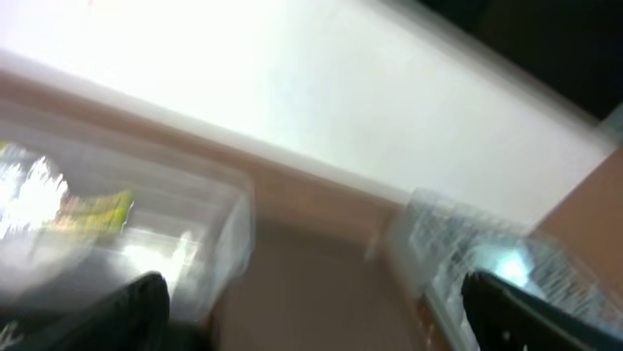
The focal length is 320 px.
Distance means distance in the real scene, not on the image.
Query: Pixel x=359, y=134 and pixel x=190, y=120: distance?
Result: about 357mm
Query: Pixel x=512, y=228 and pixel x=353, y=46: distance?
Result: about 779mm
Query: Pixel x=506, y=158 and pixel x=228, y=115: distance?
Result: about 709mm
Query: How much more remote from the camera is pixel x=512, y=228 than pixel x=506, y=158?
Result: about 154mm
Query: What depth does the camera see pixel x=190, y=120 at?
Result: about 624mm
Query: How far back from the lens is pixel x=228, y=115?
Result: about 633mm
Query: How much farther away does pixel x=359, y=134 sit than pixel x=113, y=178?
Result: about 359mm
